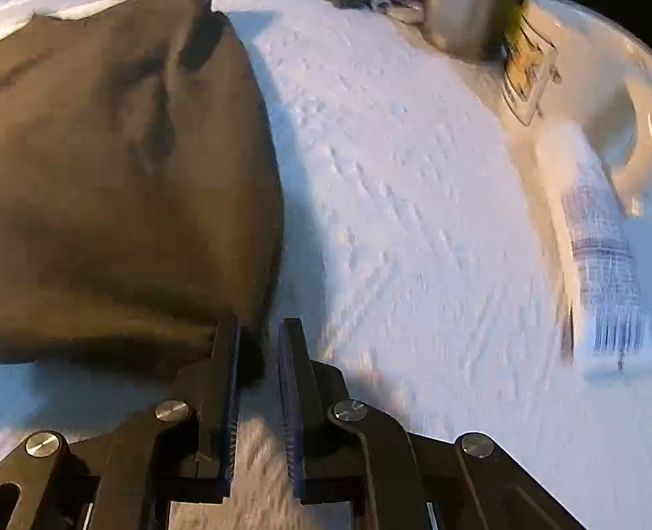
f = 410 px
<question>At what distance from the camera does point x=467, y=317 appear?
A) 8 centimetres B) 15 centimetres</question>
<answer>B</answer>
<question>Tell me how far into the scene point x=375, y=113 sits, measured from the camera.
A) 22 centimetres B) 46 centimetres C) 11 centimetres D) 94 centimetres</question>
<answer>A</answer>
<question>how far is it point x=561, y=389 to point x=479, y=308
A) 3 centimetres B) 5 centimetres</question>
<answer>B</answer>
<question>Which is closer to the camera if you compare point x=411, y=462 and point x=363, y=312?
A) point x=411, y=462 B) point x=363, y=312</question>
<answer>A</answer>
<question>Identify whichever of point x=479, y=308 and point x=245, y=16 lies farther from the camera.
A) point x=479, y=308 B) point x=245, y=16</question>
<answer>B</answer>
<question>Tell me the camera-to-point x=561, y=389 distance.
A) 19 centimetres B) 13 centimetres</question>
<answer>B</answer>
